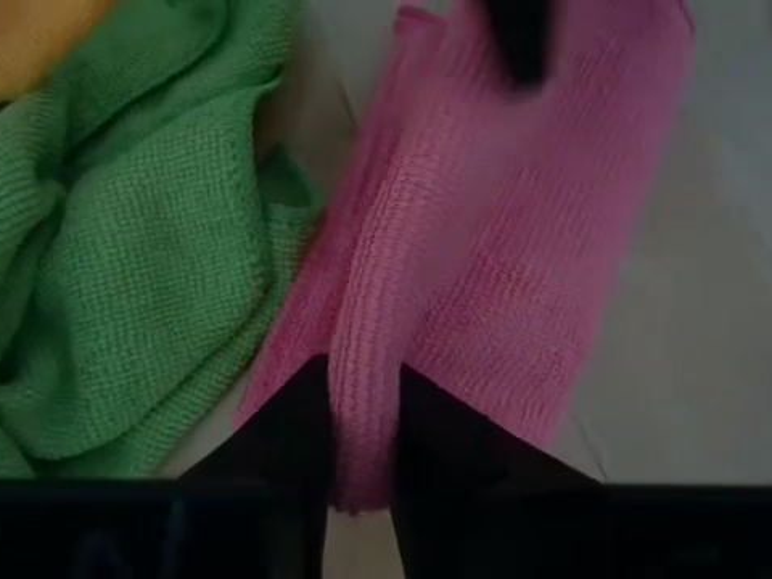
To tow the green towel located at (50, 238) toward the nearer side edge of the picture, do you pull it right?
no
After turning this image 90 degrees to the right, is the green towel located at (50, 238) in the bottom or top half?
top
